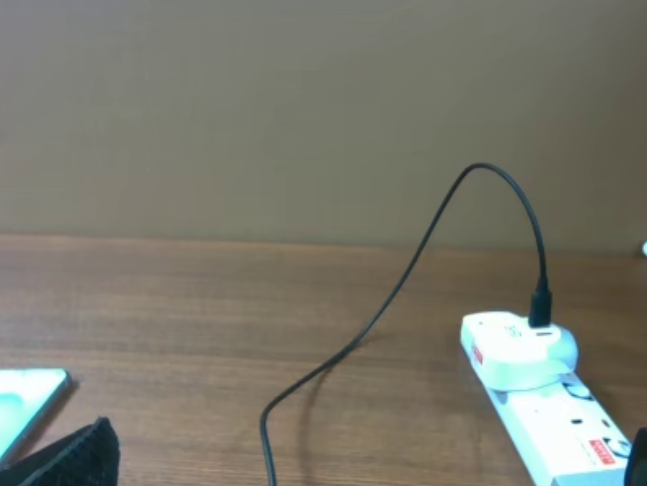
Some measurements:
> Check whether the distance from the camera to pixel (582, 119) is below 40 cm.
Nope.
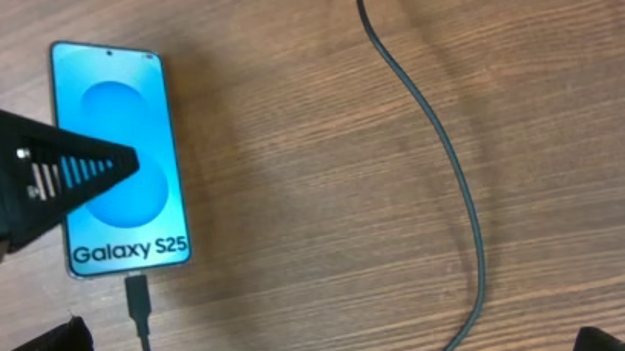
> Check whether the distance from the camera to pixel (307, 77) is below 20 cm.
Nope.
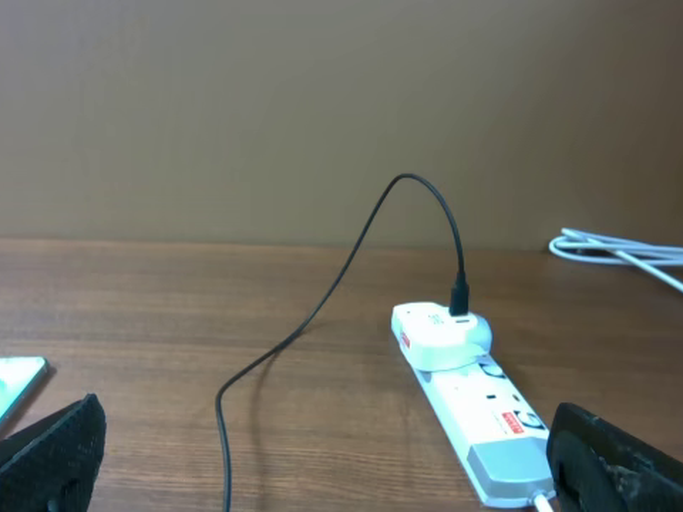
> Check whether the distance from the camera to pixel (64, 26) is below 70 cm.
Yep.
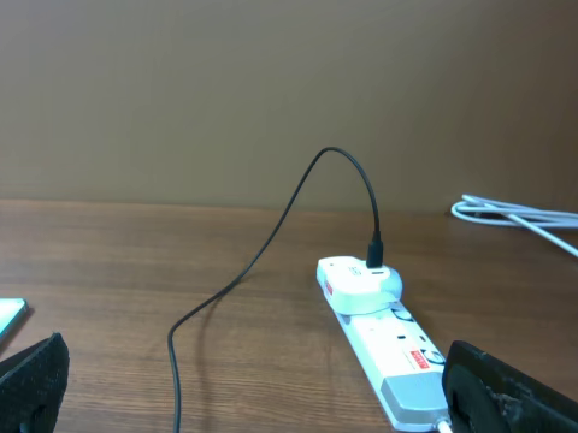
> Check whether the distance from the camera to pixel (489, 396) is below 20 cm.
Yep.
